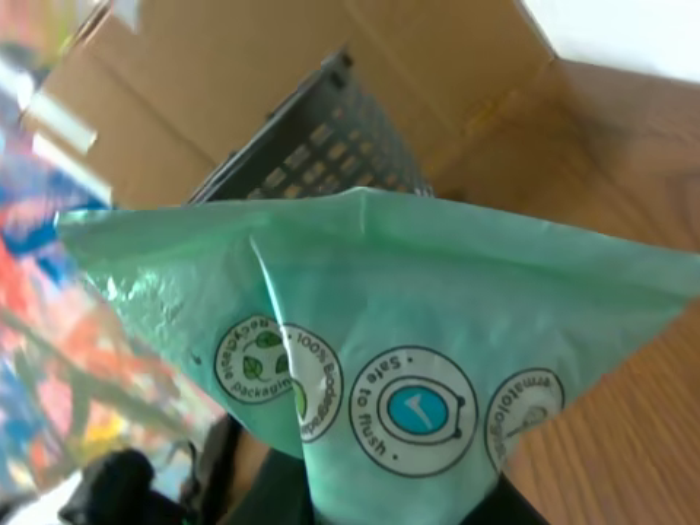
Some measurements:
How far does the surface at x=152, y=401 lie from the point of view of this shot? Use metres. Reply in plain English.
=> The surface at x=152, y=401 sits 1.281 metres from the camera.
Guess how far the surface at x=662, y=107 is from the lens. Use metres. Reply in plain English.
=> The z-distance from the camera to the surface at x=662, y=107 is 0.505 metres.
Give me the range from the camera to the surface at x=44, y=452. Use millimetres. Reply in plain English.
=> From the viewpoint of this photo, the surface at x=44, y=452 is 1372 millimetres away.
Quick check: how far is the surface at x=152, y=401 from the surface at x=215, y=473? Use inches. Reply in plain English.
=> Taking depth into account, the surface at x=152, y=401 and the surface at x=215, y=473 are 28.5 inches apart.
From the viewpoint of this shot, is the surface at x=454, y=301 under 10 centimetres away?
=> Yes.
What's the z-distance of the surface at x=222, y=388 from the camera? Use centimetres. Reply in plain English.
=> The depth of the surface at x=222, y=388 is 7.2 centimetres.
